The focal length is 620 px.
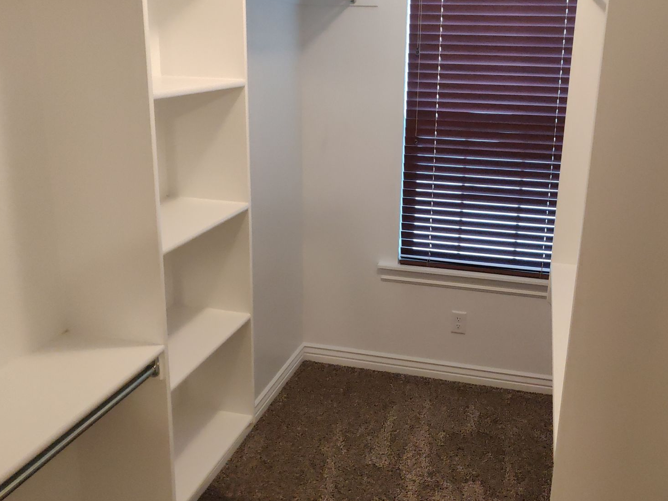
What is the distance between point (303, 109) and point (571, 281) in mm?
1521

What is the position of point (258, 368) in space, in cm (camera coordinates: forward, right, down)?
(282, -34, 53)

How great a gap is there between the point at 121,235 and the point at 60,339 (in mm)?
326

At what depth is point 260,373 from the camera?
9.37 ft

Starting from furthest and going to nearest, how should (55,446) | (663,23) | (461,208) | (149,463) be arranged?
(461,208)
(149,463)
(55,446)
(663,23)

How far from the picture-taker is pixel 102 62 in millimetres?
1356

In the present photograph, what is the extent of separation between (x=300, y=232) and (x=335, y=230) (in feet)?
0.59

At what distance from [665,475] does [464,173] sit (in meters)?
1.88

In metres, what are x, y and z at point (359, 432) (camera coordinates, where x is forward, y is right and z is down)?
(2.72, 0.11, 0.79)

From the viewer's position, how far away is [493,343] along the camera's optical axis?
3067 millimetres

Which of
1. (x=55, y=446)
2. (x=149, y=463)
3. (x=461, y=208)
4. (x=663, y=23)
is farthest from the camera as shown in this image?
(x=461, y=208)

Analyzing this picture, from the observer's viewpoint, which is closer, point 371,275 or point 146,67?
point 146,67

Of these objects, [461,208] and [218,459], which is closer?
[218,459]

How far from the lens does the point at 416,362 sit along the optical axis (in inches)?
126

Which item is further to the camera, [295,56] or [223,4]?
[295,56]

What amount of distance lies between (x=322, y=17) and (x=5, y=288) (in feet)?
6.32

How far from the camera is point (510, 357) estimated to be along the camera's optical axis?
3.06 meters

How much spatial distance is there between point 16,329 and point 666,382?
139cm

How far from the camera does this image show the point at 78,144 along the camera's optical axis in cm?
146

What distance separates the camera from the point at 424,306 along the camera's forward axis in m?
3.12

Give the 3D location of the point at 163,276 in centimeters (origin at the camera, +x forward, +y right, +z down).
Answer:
(148, -40, 6)

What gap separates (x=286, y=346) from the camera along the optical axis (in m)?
3.14

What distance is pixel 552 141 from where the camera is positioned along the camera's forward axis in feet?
8.88
